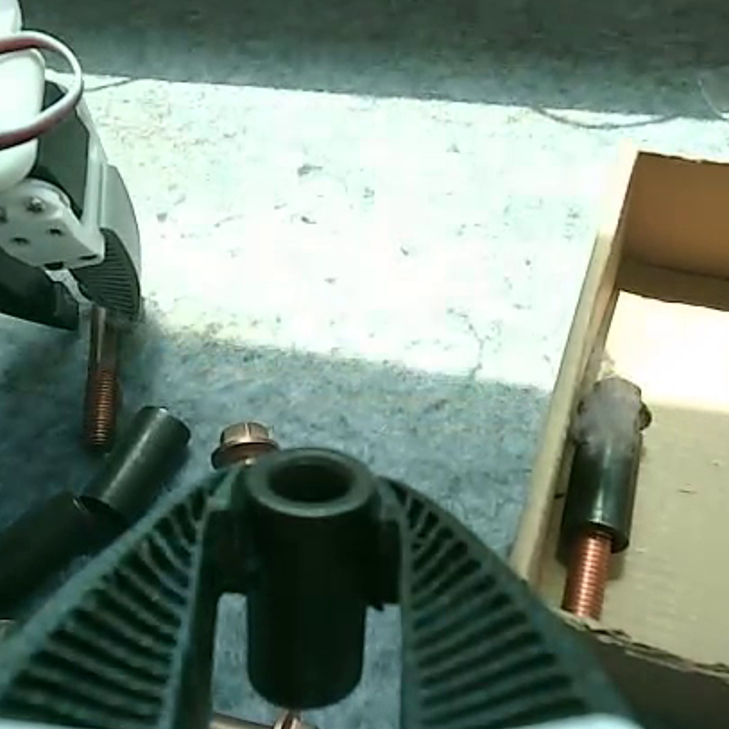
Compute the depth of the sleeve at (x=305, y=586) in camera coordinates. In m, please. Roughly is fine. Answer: 0.11
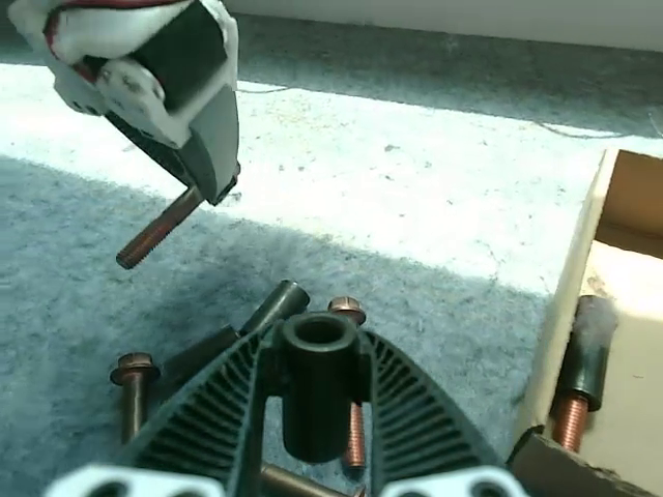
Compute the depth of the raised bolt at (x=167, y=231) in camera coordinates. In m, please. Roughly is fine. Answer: 0.21
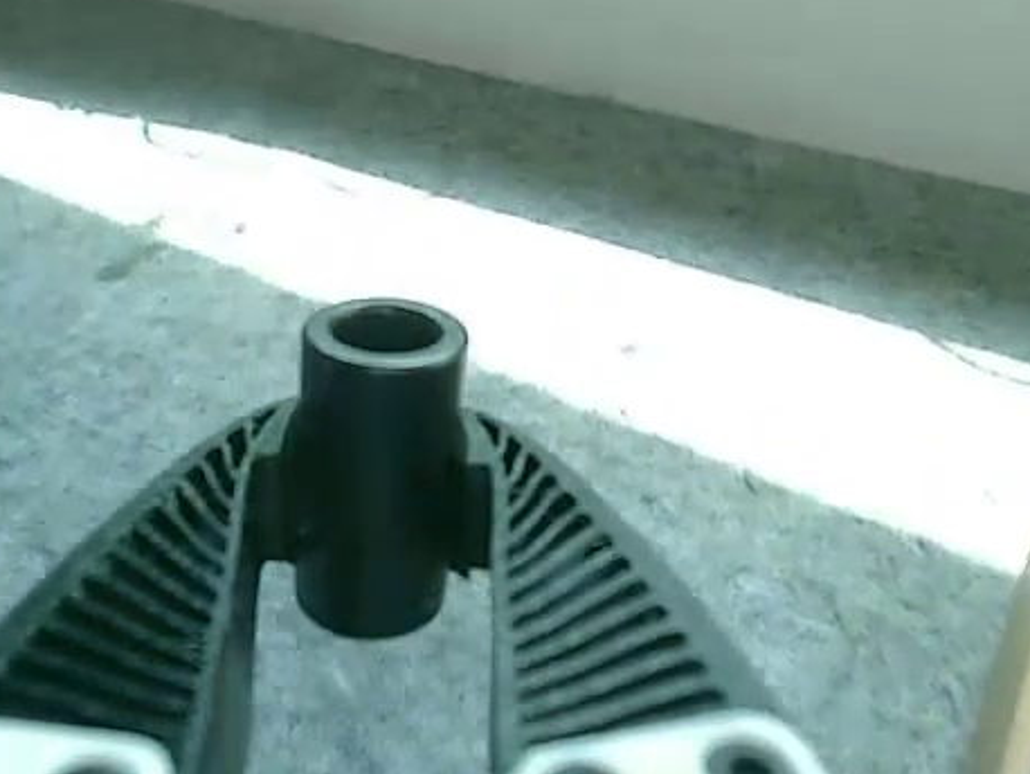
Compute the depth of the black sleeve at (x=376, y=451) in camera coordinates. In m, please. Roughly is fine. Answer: 0.11
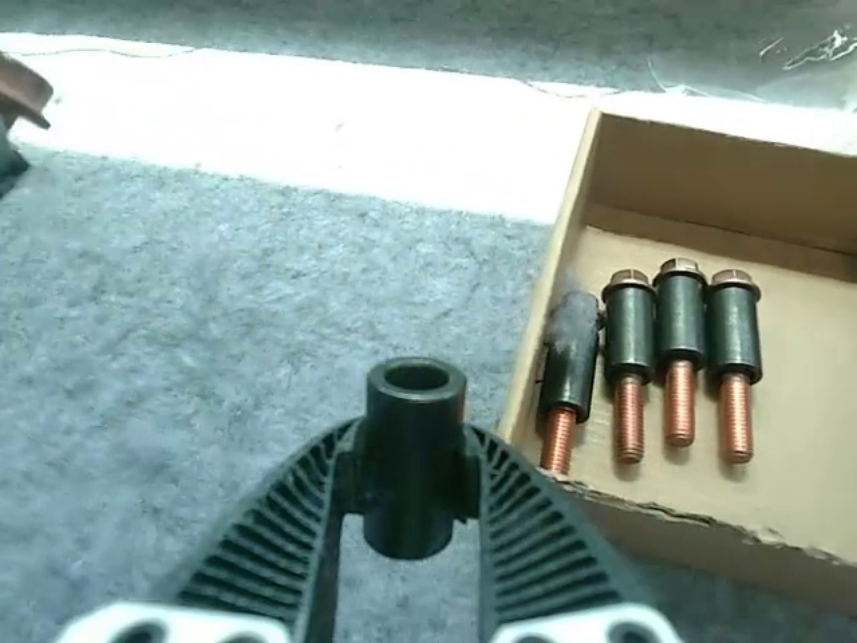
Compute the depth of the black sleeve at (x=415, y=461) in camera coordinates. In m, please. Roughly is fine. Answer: 0.11
